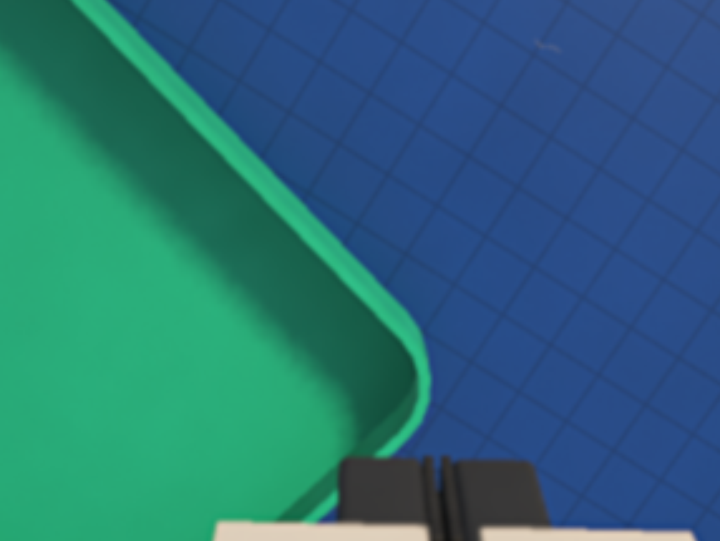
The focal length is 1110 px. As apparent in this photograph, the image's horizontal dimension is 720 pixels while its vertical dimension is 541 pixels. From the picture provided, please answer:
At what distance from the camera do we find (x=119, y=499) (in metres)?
0.246

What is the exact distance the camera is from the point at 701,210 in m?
0.237

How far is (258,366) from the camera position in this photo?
0.241 metres

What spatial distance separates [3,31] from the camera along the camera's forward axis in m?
0.232
